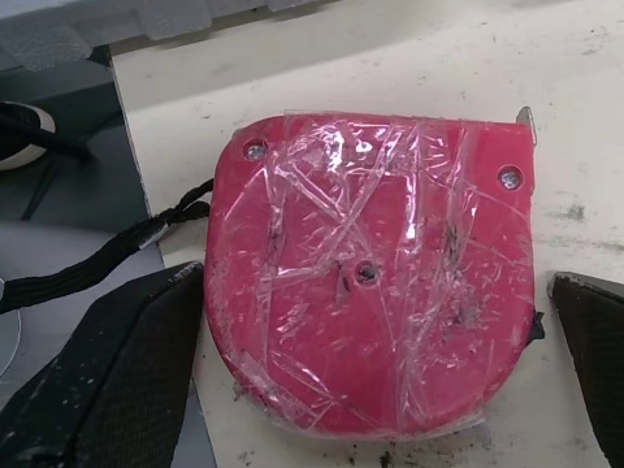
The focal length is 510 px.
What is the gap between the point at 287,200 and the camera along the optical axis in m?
0.09

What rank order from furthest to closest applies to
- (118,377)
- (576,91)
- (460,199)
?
(576,91) → (460,199) → (118,377)

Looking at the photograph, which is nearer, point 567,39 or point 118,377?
point 118,377

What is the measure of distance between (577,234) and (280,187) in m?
0.06

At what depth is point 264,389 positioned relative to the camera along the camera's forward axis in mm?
79

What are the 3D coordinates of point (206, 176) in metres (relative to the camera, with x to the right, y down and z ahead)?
(-0.022, -0.012, 0.109)

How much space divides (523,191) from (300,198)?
3.9cm

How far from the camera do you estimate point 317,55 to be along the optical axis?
0.380 feet

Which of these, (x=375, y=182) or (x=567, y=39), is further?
(x=567, y=39)

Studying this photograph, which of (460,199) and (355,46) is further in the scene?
(355,46)

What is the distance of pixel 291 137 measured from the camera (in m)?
0.09

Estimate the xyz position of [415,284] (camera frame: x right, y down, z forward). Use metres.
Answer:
(0.017, 0.008, 0.082)

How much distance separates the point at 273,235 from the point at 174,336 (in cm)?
2.3

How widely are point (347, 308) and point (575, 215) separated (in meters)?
0.06

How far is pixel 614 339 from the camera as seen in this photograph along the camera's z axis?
0.252ft

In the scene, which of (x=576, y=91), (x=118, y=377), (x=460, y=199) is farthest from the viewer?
(x=576, y=91)

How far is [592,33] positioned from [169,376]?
12.0 cm

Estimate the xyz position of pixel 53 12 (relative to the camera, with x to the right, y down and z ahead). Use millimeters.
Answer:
(-46, -40, 94)

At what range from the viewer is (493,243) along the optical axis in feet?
0.28

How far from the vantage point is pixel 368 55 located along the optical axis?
0.380 ft

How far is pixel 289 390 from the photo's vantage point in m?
0.08

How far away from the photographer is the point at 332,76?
11.5 cm
